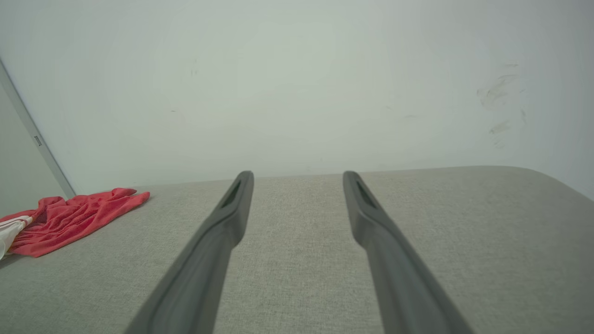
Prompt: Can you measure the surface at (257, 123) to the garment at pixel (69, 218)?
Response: 45.6 centimetres

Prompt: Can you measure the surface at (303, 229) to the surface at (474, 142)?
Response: 52.4 centimetres

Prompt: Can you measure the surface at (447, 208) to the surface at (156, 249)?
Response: 43.2 centimetres

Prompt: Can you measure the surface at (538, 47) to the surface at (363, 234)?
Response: 68.6 centimetres

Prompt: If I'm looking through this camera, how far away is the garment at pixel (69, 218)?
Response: 41.6 centimetres

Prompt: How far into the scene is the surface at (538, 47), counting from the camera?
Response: 45.6 centimetres

